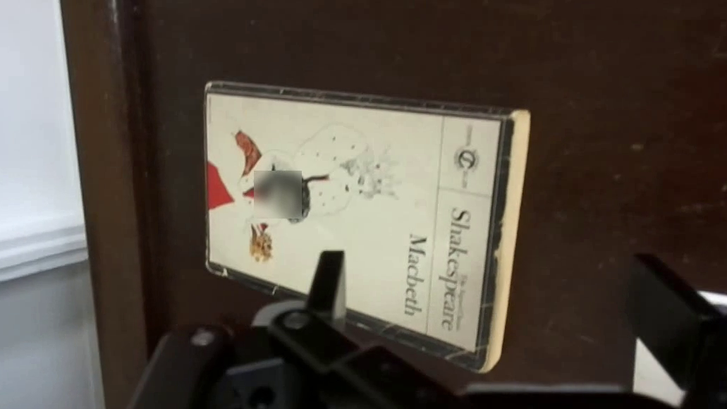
the book at [379, 178] real width: 11.0 centimetres
